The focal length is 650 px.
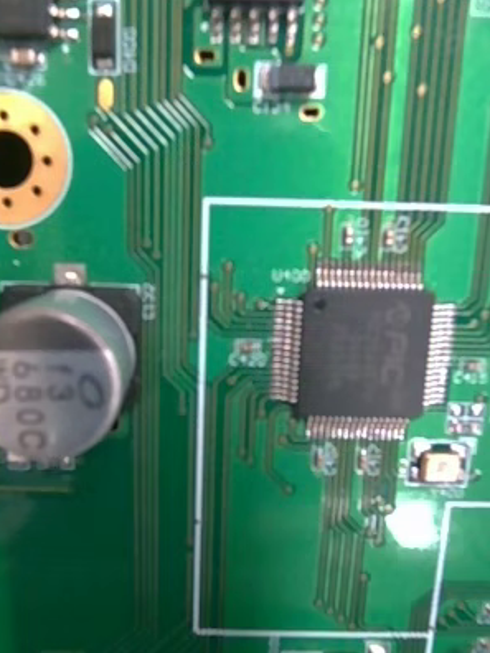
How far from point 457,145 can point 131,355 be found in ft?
0.091

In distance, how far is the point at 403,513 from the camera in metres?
0.053

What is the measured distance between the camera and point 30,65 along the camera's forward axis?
0.045m

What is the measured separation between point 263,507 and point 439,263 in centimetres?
2.3

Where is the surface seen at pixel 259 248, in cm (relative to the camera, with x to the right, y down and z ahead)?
(0.1, -0.6, 4.8)

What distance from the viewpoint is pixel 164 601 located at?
0.174 ft

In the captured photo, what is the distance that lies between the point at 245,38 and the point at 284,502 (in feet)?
0.113

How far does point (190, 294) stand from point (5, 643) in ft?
0.113

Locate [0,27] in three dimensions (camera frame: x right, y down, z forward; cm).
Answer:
(-1.7, -2.0, 4.5)

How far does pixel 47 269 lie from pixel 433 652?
0.046 metres

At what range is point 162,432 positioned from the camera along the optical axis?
0.165ft

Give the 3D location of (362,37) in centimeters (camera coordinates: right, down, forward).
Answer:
(0.8, -2.0, 4.6)

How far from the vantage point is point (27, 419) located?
0.039m

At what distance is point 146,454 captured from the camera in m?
0.051

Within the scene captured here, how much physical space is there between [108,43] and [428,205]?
0.082ft

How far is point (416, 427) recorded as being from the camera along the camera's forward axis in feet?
0.168

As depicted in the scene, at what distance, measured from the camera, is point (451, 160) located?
0.048 metres

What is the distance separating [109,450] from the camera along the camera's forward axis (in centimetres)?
5.0
